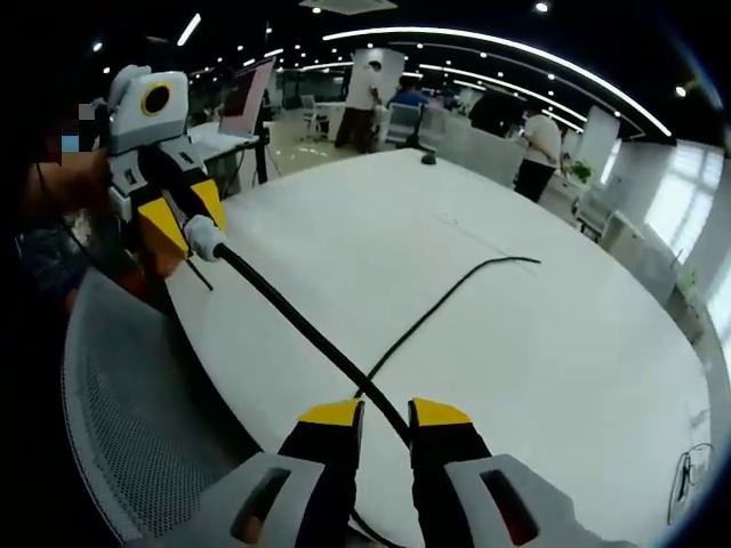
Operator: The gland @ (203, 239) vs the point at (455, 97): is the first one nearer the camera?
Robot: Yes
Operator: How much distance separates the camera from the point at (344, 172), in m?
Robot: The depth is 0.740 meters.
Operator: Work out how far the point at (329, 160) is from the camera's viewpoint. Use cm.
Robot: Roughly 295.4 centimeters from the viewpoint.
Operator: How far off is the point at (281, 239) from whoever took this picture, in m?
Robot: 0.446 meters.
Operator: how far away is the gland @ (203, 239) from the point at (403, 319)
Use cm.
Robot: Looks like 28.9 centimeters.
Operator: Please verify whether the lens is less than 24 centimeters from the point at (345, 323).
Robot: No
